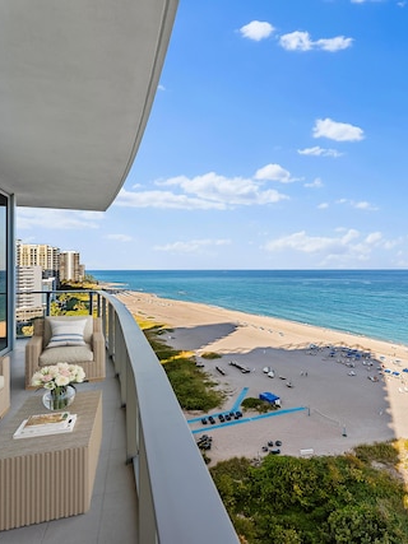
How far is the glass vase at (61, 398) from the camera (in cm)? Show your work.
Edge pixels: (41, 400), (75, 395)
Physical span ~ 22.8 cm
Apparent span = sqrt((75 - 41)**2 + (400 - 395)**2) = 34 px
Focal length ~ 360 px
Distance from the camera = focal length * physical span / apparent span = 360 * 22.8 / 34 = 241.4 cm
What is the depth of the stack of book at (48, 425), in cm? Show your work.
Edge pixels: (16, 429), (76, 421)
Physical span ~ 34.4 cm
Apparent span = sqrt((76 - 16)**2 + (429 - 421)**2) = 61 px
Distance from the camera = focal length * physical span / apparent span = 360 * 34.4 / 61 = 203.0 cm
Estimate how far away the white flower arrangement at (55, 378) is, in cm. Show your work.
Edge pixels: (31, 377), (85, 377)
Physical span ~ 35.0 cm
Apparent span = 85 - 31 = 54 px
Distance from the camera = focal length * physical span / apparent span = 360 * 35.0 / 54 = 233.3 cm
